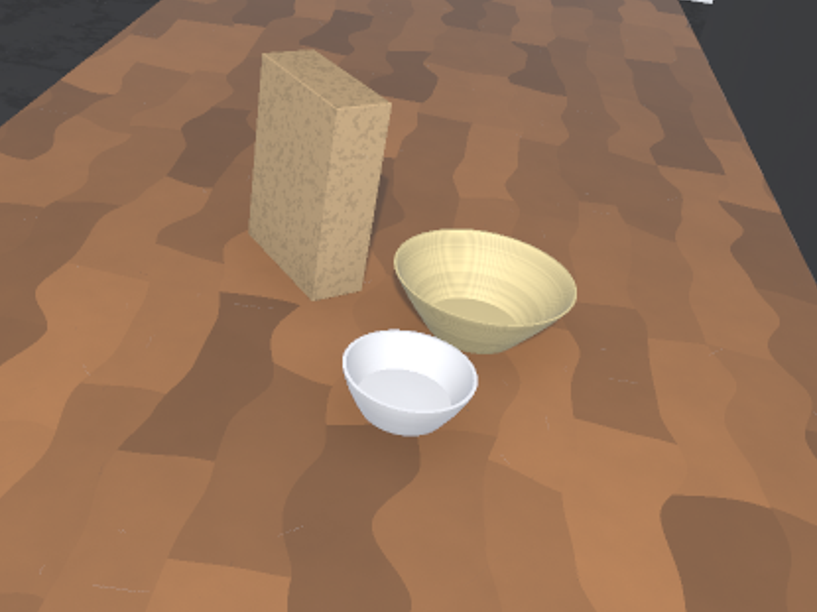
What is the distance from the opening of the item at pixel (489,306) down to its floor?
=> around 40 millimeters
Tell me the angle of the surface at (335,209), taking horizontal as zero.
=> around 90°
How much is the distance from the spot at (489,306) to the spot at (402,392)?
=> around 134 millimeters
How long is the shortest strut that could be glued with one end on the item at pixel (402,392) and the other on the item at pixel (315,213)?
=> around 80 millimeters
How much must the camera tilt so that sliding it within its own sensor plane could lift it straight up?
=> around 32°
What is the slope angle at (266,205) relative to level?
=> around 90°
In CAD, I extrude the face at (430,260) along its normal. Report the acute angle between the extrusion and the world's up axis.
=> around 56°
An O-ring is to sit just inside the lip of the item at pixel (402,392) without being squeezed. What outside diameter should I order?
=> around 75 millimeters
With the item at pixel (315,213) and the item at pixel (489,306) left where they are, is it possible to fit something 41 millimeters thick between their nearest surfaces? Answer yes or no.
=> no
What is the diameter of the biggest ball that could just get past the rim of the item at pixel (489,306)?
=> around 118 millimeters
